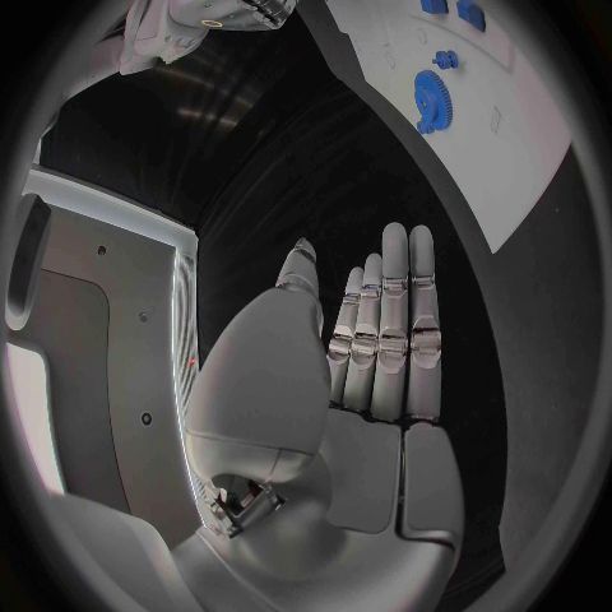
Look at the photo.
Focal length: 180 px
[request] How far from the camera would you say pixel x=287, y=226 is?
(A) 76.7 cm (B) 131.6 cm
[reply] (A)
[request] what is distance between pixel x=174, y=306 and pixel x=282, y=144
(A) 71.9 cm (B) 125.5 cm (C) 382.7 cm (D) 219.2 cm
[reply] (B)
[request] Is pixel x=356, y=117 less than 40 cm away from where the picture was taken?
(A) Yes (B) No
[reply] (B)
[request] Is pixel x=338, y=223 further away from the camera than pixel x=181, y=311?
(A) Yes (B) No
[reply] (B)
[request] distance from camera to pixel x=282, y=144?
(A) 87.3 cm (B) 29.6 cm (C) 17.2 cm (D) 50.8 cm
[reply] (A)
[request] Need depth of pixel x=288, y=157 from the camera.
(A) 82.5 cm (B) 161.0 cm
[reply] (A)
[request] Say the depth of pixel x=174, y=306.
(A) 117.8 cm (B) 235.7 cm (C) 58.9 cm
[reply] (A)
